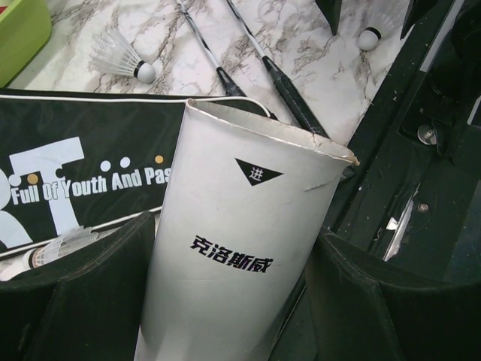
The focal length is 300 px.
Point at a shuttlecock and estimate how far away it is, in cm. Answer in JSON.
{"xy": [114, 56], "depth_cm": 39.5}
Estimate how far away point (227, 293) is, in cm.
9.4
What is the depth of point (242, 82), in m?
0.416
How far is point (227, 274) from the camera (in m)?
0.093
